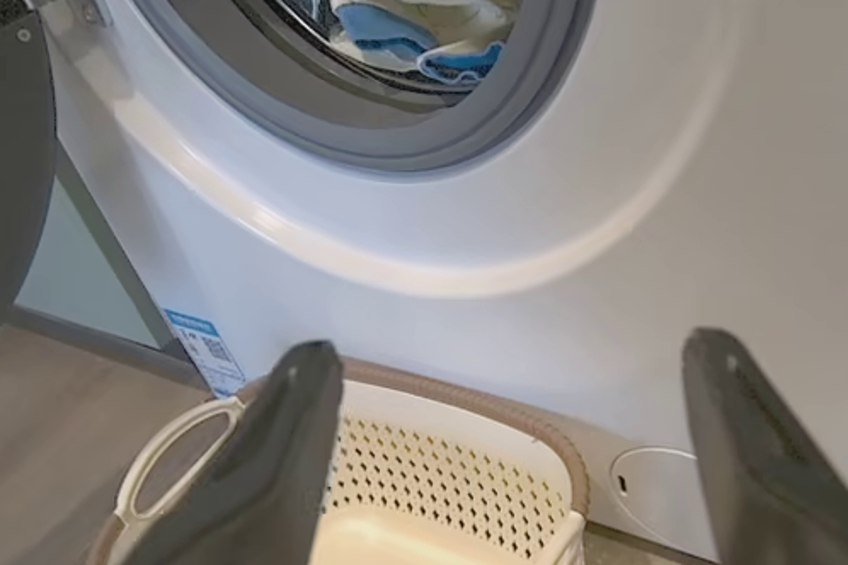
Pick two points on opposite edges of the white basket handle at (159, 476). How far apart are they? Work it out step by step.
Real span: about 9.6 cm
Endpoints: (124, 520), (219, 401)
Span in pixels = sqrt((219 - 124)^2 + (520 - 401)^2) = 152 px
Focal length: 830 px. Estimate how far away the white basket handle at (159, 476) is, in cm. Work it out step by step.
Depth = focal length * real span / span in pixels = 830 * 9.6 / 152 = 52.4 cm
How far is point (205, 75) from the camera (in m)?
0.506
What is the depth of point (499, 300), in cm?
48.2
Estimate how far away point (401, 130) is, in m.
0.464
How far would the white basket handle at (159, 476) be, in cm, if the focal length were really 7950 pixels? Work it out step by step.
Depth = focal length * real span / span in pixels = 7950 * 9.6 / 152 = 502.1 cm
